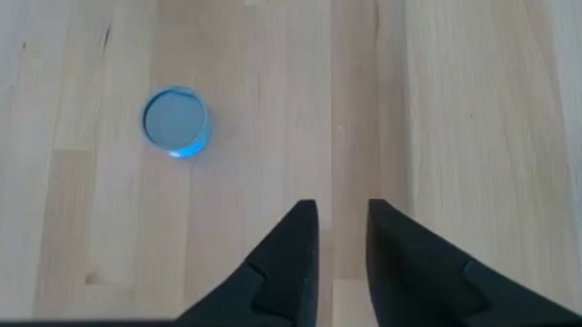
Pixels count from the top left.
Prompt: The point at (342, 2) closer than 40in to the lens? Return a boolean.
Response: true

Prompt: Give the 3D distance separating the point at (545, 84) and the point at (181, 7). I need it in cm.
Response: 36.4cm

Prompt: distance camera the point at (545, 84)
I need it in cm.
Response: It's 32.1cm away.

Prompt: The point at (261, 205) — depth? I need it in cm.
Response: The depth is 45.6cm.

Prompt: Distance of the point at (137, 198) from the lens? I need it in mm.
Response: Close to 457mm.

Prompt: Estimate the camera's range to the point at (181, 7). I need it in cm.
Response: Close to 49.3cm.

